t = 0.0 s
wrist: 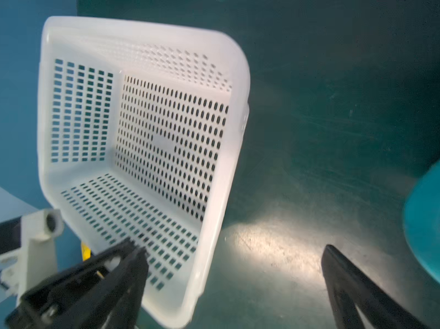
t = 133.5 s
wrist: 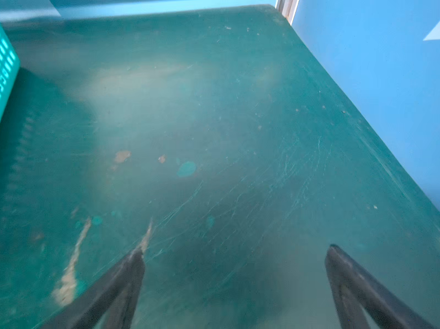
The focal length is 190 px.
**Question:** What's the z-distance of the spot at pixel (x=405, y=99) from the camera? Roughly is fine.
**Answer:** about 9 inches

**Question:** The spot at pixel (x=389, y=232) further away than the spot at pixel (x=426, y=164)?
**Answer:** no

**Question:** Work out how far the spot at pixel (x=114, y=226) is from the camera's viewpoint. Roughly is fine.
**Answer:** about 7 inches

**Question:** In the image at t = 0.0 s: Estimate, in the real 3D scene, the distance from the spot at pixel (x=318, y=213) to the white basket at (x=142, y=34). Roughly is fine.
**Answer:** about 10 inches

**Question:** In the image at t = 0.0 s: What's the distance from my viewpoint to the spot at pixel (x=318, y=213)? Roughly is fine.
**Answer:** about 8 inches

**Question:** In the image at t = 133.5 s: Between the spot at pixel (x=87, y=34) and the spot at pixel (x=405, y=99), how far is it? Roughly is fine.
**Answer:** about 19 inches

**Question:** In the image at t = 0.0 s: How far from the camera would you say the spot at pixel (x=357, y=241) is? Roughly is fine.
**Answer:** about 7 inches

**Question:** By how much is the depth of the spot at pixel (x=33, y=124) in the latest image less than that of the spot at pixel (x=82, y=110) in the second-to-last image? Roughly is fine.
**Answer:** 4 inches

